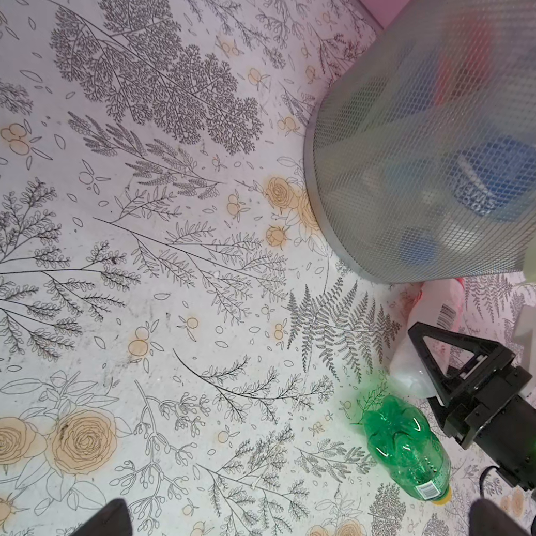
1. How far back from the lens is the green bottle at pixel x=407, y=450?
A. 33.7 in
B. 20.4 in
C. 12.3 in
C. 12.3 in
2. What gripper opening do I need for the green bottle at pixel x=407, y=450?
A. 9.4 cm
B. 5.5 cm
B. 5.5 cm
